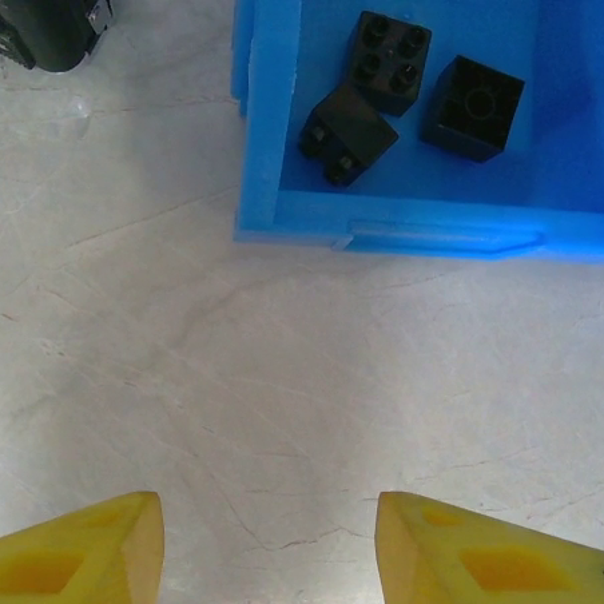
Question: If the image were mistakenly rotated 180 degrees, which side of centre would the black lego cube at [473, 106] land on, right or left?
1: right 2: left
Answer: 2

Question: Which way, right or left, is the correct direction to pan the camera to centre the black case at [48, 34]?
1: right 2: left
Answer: 2

